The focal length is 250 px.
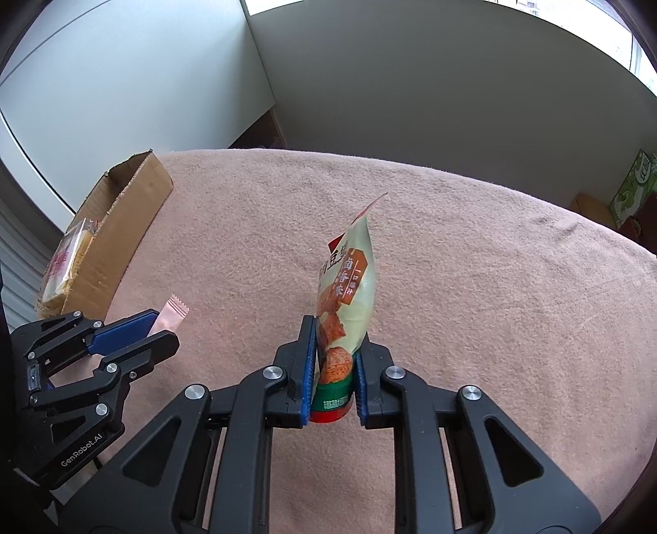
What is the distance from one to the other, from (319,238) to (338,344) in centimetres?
11.8

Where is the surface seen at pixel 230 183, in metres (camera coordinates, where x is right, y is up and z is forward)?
(-0.108, 0.083, 0.254)

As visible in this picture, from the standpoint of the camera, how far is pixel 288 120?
0.71 metres

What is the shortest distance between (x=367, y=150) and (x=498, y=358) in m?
0.70

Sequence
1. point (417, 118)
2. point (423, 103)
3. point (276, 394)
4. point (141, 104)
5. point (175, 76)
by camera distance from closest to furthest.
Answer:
point (276, 394) → point (141, 104) → point (175, 76) → point (423, 103) → point (417, 118)

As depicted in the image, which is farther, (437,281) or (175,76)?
(175,76)

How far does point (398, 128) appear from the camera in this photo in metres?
0.59

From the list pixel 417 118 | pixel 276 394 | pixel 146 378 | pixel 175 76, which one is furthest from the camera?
pixel 417 118

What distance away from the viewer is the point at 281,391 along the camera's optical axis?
0.07m

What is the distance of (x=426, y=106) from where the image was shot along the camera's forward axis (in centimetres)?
50.6

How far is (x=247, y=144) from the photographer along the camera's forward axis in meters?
0.72

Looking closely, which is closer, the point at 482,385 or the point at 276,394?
the point at 276,394

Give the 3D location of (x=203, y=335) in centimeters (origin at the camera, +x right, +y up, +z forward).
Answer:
(-9.4, -5.7, 16.6)

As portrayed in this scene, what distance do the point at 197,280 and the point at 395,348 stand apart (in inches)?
6.48

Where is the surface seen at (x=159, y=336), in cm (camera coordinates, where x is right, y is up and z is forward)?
(-9.6, -4.4, 11.5)

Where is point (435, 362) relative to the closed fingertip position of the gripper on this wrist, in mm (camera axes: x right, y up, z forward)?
(61, -24, 1)

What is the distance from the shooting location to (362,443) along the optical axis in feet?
0.37

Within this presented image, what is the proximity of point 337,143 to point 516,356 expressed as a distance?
2.433 ft

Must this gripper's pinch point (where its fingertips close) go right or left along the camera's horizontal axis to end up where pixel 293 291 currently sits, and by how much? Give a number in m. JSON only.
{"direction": "left", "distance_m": 0.026}

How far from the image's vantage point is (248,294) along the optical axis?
177 millimetres

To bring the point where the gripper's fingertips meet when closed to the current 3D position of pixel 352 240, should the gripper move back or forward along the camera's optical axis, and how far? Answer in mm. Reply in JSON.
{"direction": "back", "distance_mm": 35}

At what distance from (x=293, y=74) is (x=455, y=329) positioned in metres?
0.72

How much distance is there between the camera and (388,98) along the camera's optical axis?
53.2 cm

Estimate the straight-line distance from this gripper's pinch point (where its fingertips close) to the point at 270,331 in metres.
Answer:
0.05

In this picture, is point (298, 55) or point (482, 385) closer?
point (482, 385)

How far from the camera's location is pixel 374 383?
7.5 cm

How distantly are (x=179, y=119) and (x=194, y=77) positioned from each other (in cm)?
10.9
